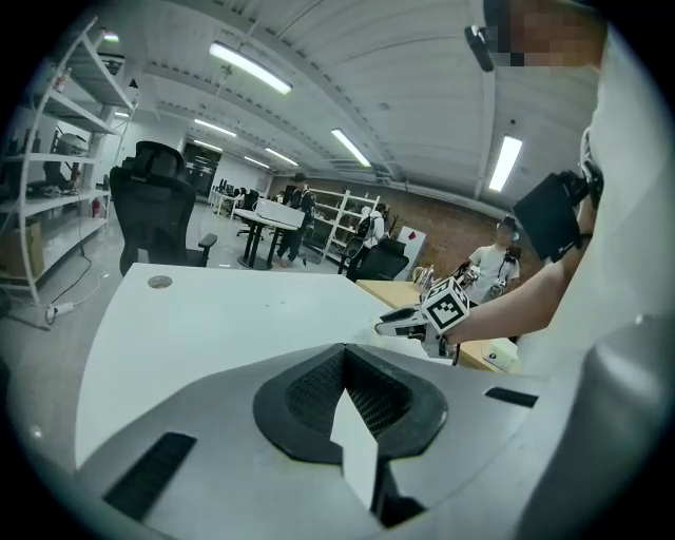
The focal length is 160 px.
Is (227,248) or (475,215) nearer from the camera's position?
(227,248)

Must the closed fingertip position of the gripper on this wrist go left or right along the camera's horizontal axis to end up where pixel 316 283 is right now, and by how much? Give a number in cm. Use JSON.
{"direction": "left", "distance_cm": 10.1}

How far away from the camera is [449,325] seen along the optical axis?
24.8cm

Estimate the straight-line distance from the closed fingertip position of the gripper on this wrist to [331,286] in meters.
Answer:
0.519

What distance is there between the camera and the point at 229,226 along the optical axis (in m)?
3.844

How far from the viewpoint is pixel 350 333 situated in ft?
1.227

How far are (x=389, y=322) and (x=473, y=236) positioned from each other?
3.854 meters

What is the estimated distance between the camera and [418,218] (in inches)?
141.50

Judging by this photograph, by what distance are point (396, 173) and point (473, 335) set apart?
13.411 feet

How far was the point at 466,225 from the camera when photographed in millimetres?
2968

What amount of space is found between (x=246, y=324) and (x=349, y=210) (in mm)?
4412

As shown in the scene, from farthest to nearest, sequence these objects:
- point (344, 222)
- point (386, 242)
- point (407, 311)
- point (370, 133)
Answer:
1. point (344, 222)
2. point (370, 133)
3. point (386, 242)
4. point (407, 311)

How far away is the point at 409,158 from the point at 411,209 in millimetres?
1248

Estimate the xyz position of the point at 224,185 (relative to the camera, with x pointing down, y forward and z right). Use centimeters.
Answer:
(-288.2, 443.9, -407.0)

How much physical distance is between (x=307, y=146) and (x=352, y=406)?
191.35 inches

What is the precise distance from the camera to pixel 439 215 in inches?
130.59

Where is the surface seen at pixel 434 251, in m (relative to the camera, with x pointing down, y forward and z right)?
(-0.376, 3.367, 2.136)

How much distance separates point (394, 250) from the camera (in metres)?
1.754

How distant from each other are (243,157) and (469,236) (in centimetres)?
763.7

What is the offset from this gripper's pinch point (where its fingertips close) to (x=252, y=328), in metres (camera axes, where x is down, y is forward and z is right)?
(0.062, 0.160, -0.177)

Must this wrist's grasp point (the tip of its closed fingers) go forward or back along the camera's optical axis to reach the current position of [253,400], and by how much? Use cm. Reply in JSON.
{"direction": "back", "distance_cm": 5.6}

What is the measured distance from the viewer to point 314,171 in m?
5.121

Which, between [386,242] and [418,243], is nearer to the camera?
[386,242]

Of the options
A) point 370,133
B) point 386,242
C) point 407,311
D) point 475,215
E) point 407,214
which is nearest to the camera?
point 407,311

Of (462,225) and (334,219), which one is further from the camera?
(334,219)

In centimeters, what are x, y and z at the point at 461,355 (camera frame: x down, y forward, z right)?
(34.0, 48.2, 46.2)

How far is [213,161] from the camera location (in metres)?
4.451
